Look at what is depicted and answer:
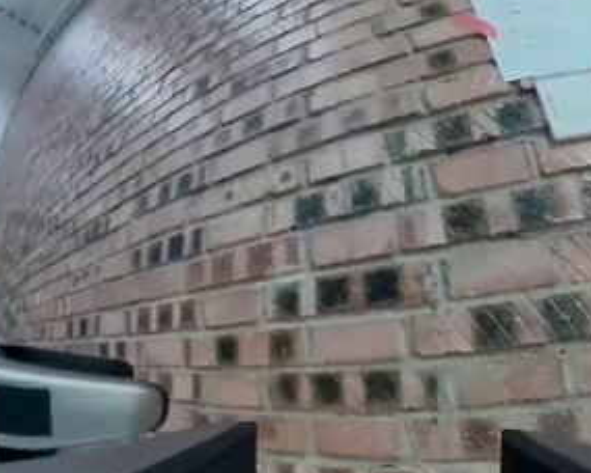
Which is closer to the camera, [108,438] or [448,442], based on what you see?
[108,438]

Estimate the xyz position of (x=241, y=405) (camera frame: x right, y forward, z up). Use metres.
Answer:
(-0.084, 0.411, -0.233)

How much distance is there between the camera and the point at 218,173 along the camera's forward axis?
0.559m

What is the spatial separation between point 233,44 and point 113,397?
2.448 feet

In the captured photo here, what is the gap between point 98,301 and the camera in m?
0.708

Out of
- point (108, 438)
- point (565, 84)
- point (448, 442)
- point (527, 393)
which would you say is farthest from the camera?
point (565, 84)

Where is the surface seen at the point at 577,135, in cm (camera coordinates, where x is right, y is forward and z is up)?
(30.6, 26.0, 12.7)

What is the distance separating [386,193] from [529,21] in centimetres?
33.2

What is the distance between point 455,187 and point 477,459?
304mm

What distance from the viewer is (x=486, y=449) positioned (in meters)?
0.234

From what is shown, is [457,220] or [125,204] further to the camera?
[125,204]

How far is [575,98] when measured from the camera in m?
0.270

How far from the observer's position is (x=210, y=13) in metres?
0.809

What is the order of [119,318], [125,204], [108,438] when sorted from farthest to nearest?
[125,204], [119,318], [108,438]

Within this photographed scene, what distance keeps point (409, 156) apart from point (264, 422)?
1.299 feet

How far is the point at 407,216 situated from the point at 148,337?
50.2 centimetres

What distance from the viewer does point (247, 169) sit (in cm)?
52.1

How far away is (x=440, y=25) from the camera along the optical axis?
0.400 meters

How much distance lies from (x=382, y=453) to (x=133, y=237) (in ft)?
2.058

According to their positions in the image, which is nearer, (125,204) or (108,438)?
(108,438)

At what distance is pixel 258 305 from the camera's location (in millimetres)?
437

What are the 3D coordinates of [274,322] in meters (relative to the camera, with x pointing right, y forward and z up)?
(-0.030, 0.414, -0.113)

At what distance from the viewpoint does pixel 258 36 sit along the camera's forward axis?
634mm
